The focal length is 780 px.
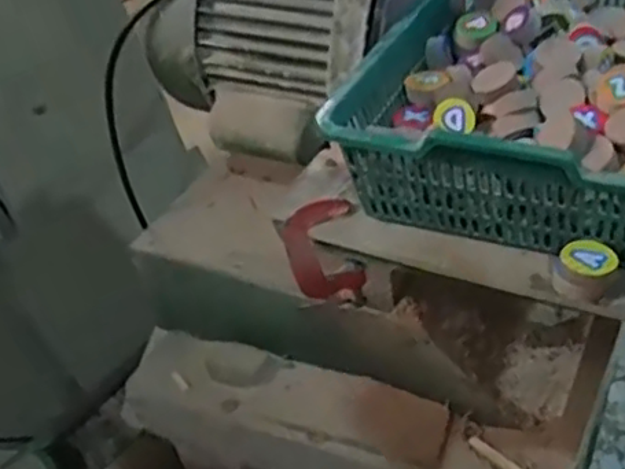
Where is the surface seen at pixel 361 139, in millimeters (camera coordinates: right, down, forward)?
(28, -53, 444)

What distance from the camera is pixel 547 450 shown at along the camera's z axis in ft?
2.15

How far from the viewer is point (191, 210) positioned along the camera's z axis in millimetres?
843

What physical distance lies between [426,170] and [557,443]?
0.34 meters

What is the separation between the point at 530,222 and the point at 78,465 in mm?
915

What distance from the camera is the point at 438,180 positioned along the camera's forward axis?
1.486ft

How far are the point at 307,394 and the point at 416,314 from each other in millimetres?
158

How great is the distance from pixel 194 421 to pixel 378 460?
21.5 centimetres

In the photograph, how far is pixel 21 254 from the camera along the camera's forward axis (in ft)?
3.83

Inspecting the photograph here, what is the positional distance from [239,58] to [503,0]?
0.23 metres

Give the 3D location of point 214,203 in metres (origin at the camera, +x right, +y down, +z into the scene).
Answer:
(-0.099, -0.031, 0.844)

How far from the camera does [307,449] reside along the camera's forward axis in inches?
28.53

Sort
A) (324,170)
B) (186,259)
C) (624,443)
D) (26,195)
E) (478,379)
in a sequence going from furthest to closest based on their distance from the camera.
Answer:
(26,195) → (624,443) → (186,259) → (478,379) → (324,170)

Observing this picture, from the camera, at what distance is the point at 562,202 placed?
0.42 meters

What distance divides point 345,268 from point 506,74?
0.17 metres

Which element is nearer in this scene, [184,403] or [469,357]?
[469,357]

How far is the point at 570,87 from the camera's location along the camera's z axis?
0.48m

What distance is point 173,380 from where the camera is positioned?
80.5 cm

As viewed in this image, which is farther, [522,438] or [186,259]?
[186,259]

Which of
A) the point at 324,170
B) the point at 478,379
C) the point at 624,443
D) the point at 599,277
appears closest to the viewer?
the point at 599,277

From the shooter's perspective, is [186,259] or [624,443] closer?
[186,259]

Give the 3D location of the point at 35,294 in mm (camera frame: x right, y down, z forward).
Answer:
(-387, 87, 1171)

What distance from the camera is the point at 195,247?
2.599 ft
